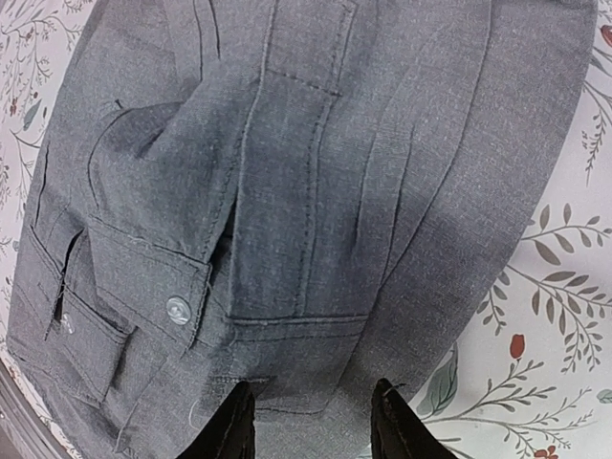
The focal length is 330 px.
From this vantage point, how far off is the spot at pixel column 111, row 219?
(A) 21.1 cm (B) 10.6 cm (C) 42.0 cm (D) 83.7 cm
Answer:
B
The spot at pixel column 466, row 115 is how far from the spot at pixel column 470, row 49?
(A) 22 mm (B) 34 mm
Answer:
A
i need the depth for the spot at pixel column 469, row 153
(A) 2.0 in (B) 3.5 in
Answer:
B
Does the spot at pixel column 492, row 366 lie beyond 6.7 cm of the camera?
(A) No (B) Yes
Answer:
B
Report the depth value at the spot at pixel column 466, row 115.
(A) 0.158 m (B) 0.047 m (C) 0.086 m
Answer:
C
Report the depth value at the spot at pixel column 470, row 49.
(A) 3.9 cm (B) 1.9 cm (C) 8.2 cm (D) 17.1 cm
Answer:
C
